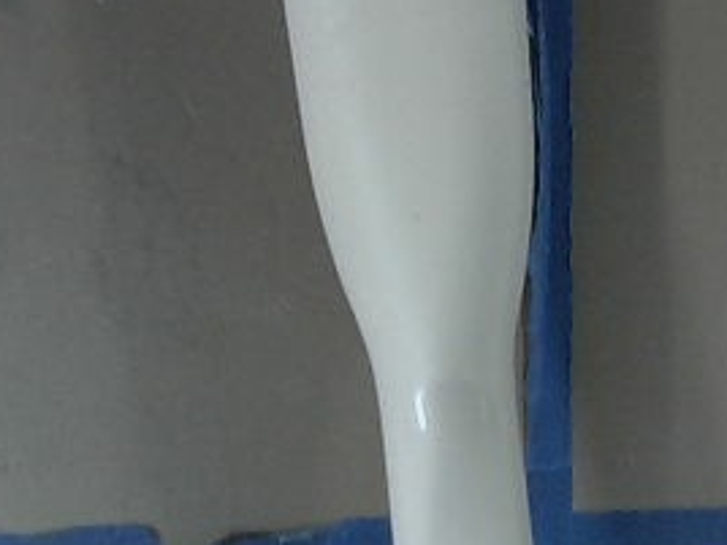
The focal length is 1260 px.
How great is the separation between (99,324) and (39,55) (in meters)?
0.06

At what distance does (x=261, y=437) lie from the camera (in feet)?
0.87

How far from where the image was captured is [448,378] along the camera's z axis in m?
0.21

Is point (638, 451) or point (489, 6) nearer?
point (489, 6)

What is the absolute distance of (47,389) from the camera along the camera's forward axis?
26.3cm

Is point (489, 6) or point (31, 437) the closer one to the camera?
point (489, 6)

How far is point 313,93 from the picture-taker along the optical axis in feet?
0.67

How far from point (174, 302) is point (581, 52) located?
0.10 meters

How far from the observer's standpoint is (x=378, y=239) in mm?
206

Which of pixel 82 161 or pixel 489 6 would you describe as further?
pixel 82 161

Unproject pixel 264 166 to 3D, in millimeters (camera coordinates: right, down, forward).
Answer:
(-20, -21, 255)

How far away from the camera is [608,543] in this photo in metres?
0.27

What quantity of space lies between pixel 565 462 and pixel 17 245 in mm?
122

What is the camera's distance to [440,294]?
0.671 ft

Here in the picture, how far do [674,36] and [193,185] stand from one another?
0.10 metres

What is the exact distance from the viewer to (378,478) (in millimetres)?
266

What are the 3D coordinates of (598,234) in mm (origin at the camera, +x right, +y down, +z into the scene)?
(48, -8, 257)

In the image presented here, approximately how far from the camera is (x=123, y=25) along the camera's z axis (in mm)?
251

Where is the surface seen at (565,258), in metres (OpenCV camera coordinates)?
(0.041, -0.003, 0.257)

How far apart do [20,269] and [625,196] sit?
0.12 metres

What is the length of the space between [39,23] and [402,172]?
91mm
